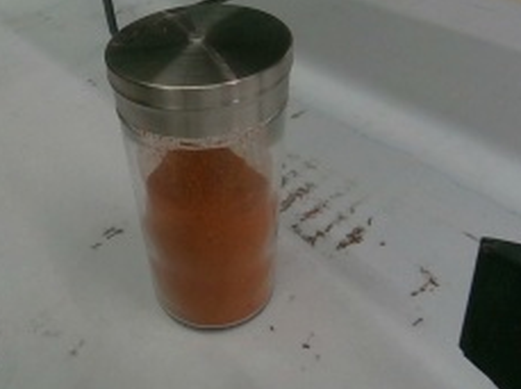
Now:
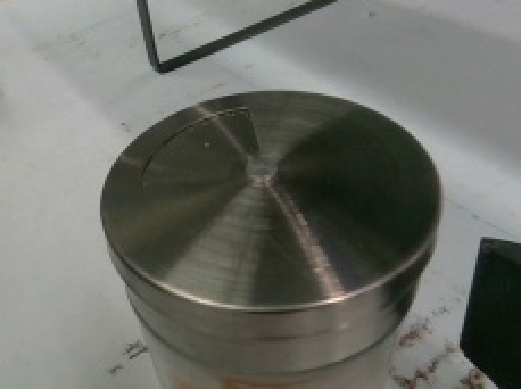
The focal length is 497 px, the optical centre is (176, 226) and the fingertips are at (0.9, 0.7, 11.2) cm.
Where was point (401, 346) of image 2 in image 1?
[306, 218]
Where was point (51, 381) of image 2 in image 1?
[46, 256]
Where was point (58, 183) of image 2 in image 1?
[37, 124]
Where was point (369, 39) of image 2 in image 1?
[293, 15]
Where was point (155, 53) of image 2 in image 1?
[115, 23]
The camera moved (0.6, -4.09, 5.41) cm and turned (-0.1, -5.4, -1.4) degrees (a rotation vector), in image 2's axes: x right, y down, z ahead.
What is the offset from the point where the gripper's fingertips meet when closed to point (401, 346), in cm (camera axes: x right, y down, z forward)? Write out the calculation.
Match in image 1: (306, 218)
Lens distortion: small
Corrected for the turn = (306, 218) rotated by (0.1, 5.4, 1.4) degrees = (358, 221)
Shift in y = 221 - 346 = -125 px
Pixels from centre = 221 - 226 = -5 px
Depth = (focal length * move down - pixels from centre * move ahead) / shift = (497 * (-4.09) - (-5) * 5.41) / (-125) = (-2032.73 - (-27.05)) / (-125) = -2005.68 / (-125) = 16.0 cm
Right of the camera = (x - centre x) * depth / focal length = (401 - 176) * 16.0 / 497 = 7.2 cm
Down from the camera = (y - centre y) * depth / focal length = (346 - 226) * 16.0 / 497 = 3.9 cm
From the fingertips = (right, down, depth) - fingertips = (7.2, 3.9, 16.0) - (0.9, 0.7, 11.2) = (6.3, 3.2, 4.8) cm
Would the fingertips close on that exact spot? no
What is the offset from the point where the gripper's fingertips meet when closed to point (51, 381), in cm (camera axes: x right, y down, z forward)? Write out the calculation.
Match in image 1: (46, 256)
Lens distortion: small
Corrected for the turn = (46, 256) rotated by (0.1, 5.4, 1.4) degrees = (94, 252)
Shift in y = 252 - 381 = -129 px
Pixels from centre = 252 - 226 = 26 px
Depth = (focal length * move down - pixels from centre * move ahead) / shift = (497 * (-4.09) - 26 * 5.41) / (-129) = (-2032.73 - 140.66) / (-129) = -2173.39 / (-129) = 16.8 cm
Right of the camera = (x - centre x) * depth / focal length = (51 - 176) * 16.8 / 497 = -4.2 cm
Down from the camera = (y - centre y) * depth / focal length = (381 - 226) * 16.8 / 497 = 5.2 cm
From the fingertips = (right, down, depth) - fingertips = (-4.2, 5.2, 16.8) - (0.9, 0.7, 11.2) = (-5.1, 4.5, 5.6) cm
Would the fingertips close on that exact spot? no
